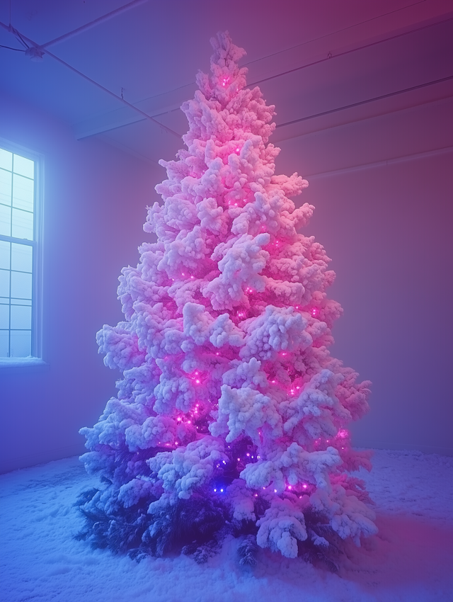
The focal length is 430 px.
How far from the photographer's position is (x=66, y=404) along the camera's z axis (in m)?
4.88

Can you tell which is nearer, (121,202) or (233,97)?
(233,97)

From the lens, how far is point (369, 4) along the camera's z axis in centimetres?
318

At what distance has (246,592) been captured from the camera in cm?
221

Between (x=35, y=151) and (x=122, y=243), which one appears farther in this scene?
(x=122, y=243)

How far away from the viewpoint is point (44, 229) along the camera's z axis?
471 cm

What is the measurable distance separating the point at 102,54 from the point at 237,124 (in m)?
1.69

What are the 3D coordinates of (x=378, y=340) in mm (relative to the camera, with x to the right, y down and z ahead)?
(1965, 509, 5598)

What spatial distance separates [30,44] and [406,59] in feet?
10.6

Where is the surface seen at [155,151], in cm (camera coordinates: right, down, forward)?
(-93, -196, 567)

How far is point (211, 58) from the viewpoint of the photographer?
3.08 meters

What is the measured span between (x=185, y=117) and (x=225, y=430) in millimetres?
3509

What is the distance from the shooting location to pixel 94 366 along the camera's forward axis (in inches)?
205

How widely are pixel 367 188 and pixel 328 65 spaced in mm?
2194

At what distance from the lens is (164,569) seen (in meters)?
2.42

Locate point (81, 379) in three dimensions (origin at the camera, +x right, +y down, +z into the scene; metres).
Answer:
(-1.70, 0.92, 5.05)

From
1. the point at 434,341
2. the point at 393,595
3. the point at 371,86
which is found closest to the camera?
the point at 393,595

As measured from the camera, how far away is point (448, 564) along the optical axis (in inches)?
99.5

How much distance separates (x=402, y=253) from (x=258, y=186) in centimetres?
341

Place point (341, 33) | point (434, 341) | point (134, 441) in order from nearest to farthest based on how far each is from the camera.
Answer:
point (134, 441), point (341, 33), point (434, 341)

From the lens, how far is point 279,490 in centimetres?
232

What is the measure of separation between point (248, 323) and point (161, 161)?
137 centimetres
